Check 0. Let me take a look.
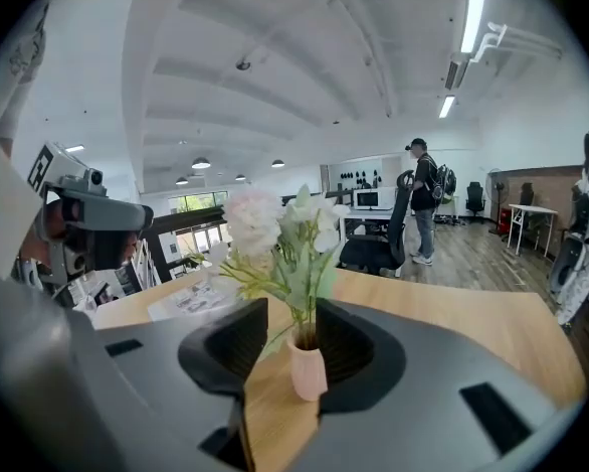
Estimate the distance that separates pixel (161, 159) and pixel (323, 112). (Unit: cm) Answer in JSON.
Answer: {"value_cm": 588}
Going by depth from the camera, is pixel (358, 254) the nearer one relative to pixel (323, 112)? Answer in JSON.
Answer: {"value": true}
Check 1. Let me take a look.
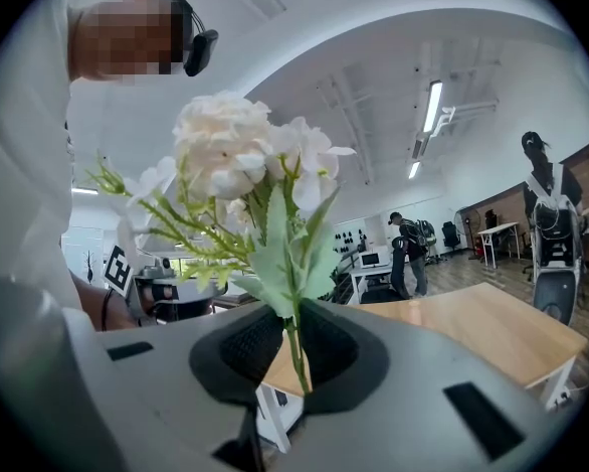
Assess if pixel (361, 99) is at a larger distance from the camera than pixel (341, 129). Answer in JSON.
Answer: {"value": false}
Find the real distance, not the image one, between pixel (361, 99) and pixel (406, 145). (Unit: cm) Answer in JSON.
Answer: {"value_cm": 263}
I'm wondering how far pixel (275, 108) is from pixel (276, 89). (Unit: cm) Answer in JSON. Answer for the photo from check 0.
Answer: {"value_cm": 77}
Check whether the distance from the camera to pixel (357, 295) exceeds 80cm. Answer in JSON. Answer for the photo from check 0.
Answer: {"value": false}
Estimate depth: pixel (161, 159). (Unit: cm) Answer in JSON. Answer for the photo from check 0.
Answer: {"value_cm": 407}
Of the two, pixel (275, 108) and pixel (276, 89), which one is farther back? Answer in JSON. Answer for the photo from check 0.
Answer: {"value": "pixel (275, 108)"}
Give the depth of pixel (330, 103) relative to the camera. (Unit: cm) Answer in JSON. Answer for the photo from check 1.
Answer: {"value_cm": 193}
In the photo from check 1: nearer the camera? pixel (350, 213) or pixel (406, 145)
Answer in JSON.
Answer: {"value": "pixel (406, 145)"}
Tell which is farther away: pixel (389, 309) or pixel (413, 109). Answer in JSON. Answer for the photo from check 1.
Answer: {"value": "pixel (413, 109)"}
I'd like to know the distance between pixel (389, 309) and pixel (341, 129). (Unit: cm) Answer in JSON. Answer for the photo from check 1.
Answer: {"value_cm": 322}
